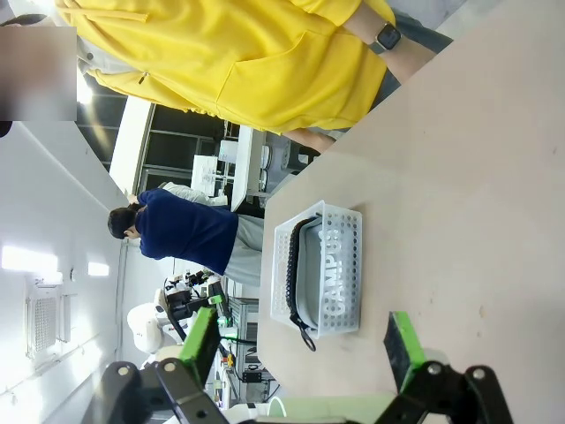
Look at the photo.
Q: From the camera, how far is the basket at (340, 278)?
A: Roughly 0.48 meters.
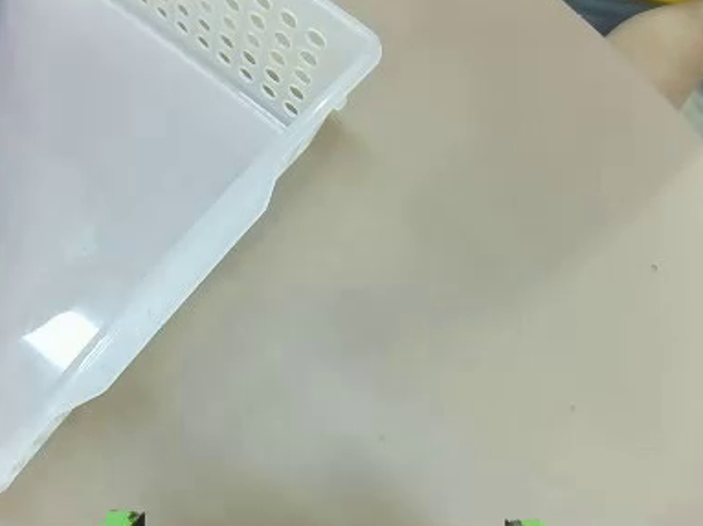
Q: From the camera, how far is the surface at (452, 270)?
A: Roughly 0.28 meters.
